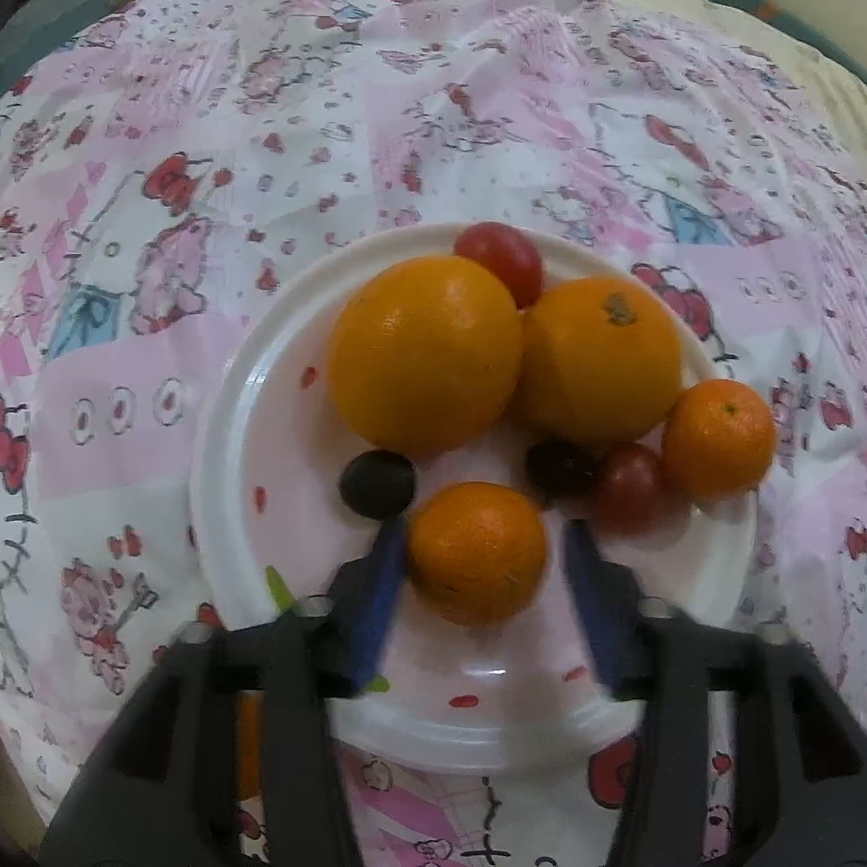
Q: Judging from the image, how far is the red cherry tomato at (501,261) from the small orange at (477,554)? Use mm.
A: The distance is about 94 mm.
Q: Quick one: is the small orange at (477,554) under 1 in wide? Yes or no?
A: No.
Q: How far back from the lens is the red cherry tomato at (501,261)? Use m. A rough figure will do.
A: Estimated at 0.13 m.
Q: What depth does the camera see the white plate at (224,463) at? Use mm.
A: Somewhere near 112 mm.
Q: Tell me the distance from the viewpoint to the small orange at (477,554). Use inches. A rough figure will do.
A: Around 4 in.
